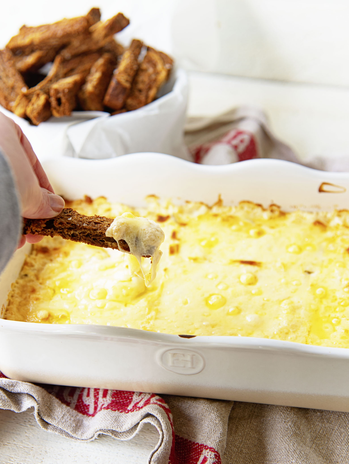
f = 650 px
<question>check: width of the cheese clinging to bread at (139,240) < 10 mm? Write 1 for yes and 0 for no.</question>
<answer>0</answer>
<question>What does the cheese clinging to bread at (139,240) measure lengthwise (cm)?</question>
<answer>4.4</answer>
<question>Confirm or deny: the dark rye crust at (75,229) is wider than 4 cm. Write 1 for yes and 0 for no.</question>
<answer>0</answer>
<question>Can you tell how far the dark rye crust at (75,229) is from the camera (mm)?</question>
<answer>423</answer>
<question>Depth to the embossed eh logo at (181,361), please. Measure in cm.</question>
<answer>40.5</answer>
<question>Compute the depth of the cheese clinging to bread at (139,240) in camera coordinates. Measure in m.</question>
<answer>0.412</answer>
